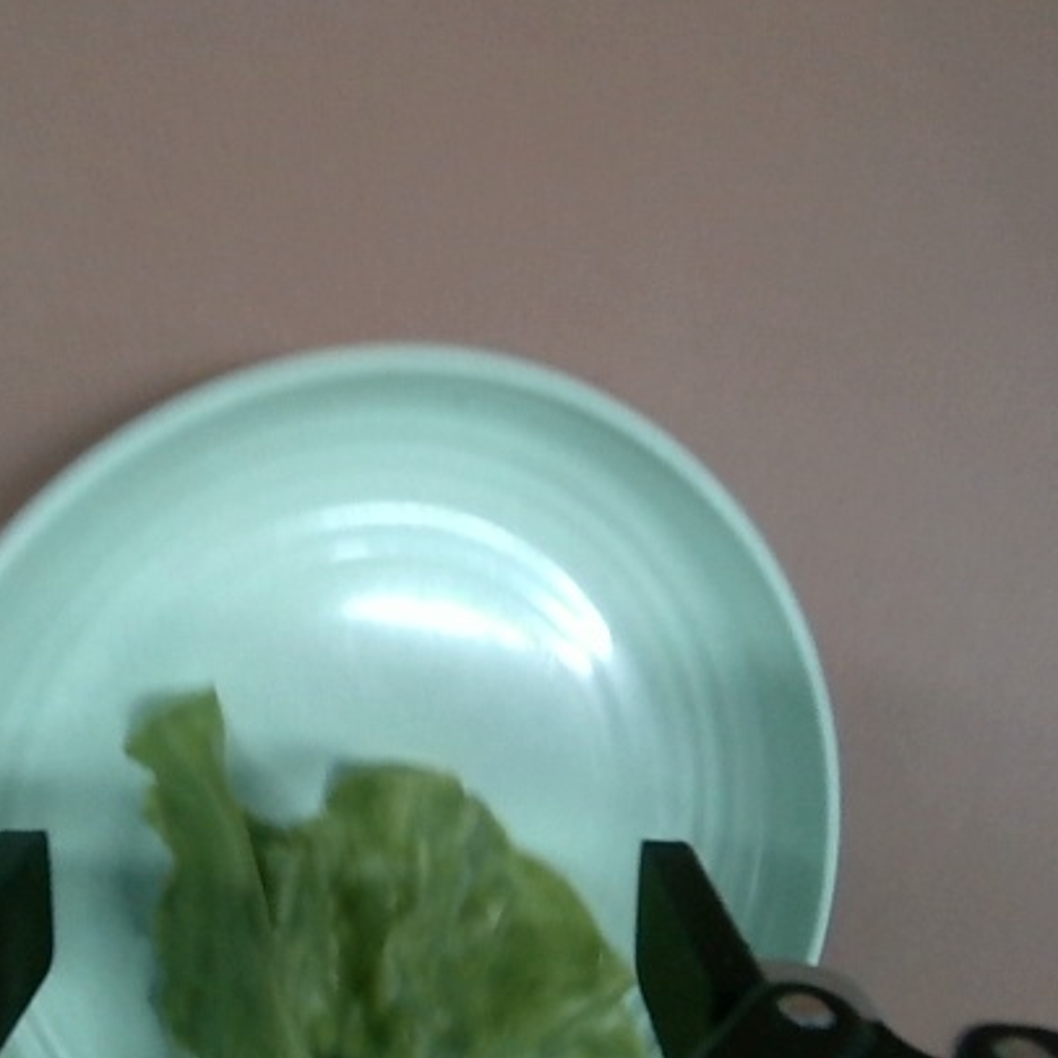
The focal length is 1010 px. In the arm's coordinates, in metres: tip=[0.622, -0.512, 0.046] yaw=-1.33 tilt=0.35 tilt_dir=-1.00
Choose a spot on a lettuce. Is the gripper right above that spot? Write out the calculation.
Lettuce: pixel (379, 965)
Going straight down, the gripper lands at: (303, 835)
Offset right in the picture: about 0.012 m
Offset up in the picture: about -0.023 m
Picture right, in the arm's axes = (cos(yaw), sin(yaw)) = (cos(-1.33), sin(-1.33)) = (0.238, -0.971)
Picture up, in the arm's axes = (-sin(yaw), cos(yaw)) = (0.971, 0.238)
Move = offset right * picture right + offset up * picture up = 0.012 * (0.238, -0.971) + (-0.023) * (0.971, 0.238) = (-0.019, -0.017) m
New position = tip + move = (0.622, -0.512) + (-0.019, -0.017) = (0.603, -0.529) m
Distance to move = sqrt((-0.019)^2 + (-0.017)^2) = 0.025 m
Lined up (within 0.02 m)? 0.025 >= 0.02, so no
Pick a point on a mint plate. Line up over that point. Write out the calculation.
Mint plate: pixel (402, 548)
Going straight down, the gripper lands at: (303, 835)
Offset right in the picture: about 0.023 m
Offset up in the picture: about 0.054 m
Picture right, in the arm's axes = (cos(yaw), sin(yaw)) = (cos(-1.33), sin(-1.33)) = (0.238, -0.971)
Picture up, in the arm's axes = (-sin(yaw), cos(yaw)) = (0.971, 0.238)
Move = offset right * picture right + offset up * picture up = 0.023 * (0.238, -0.971) + 0.054 * (0.971, 0.238) = (0.058, -0.009) m
New position = tip + move = (0.622, -0.512) + (0.058, -0.009) = (0.680, -0.521) m
Distance to move = sqrt(0.058^2 + (-0.009)^2) = 0.059 m
Lined up to begin with (within 0.02 m)? 0.059 >= 0.02, so no
